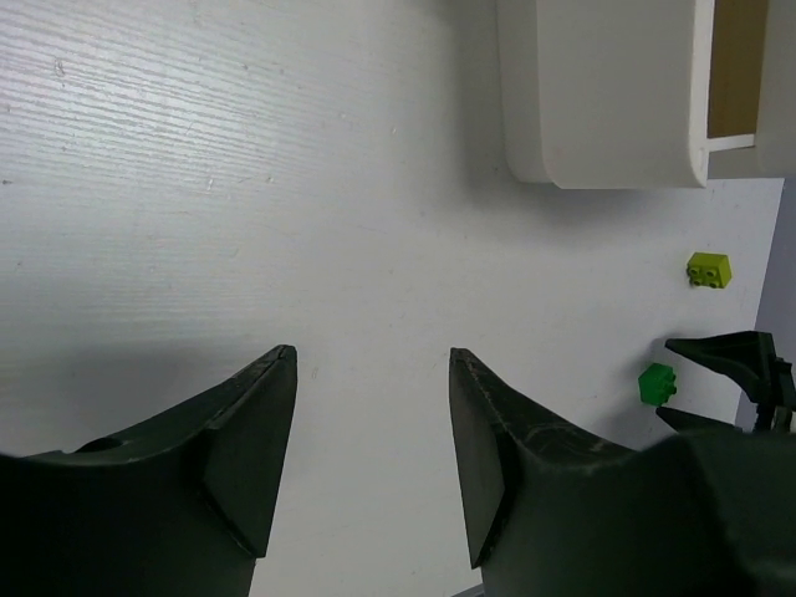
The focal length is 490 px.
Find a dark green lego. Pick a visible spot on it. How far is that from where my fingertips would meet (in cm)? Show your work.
Where the fingertips would meet: pixel (371, 358), depth ≈ 14.9 cm
Dark green lego: pixel (656, 382), depth ≈ 49.2 cm
Ahead = object depth - fingertip depth = 49.2 - 14.9 = 34.3 cm
Right of the fingertips ≈ 27.7 cm
Down from the fingertips ≈ 6.4 cm
Straight-line distance = √(ahead² + right² + down²) = √(34.3² + 27.7² + 6.4²) = 44.6 cm
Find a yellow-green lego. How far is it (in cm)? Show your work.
Pixel: (709, 268)
Opposite edges: (709, 254), (709, 286)
Span in the image = 286 - 254 = 32 px
Real span ≈ 3.4 cm
Depth = focal length × real span / span in the image = 490 × 3.4 / 32 = 52.1 cm
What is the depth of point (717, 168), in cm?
25.2
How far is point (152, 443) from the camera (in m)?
0.075
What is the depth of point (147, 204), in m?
0.226
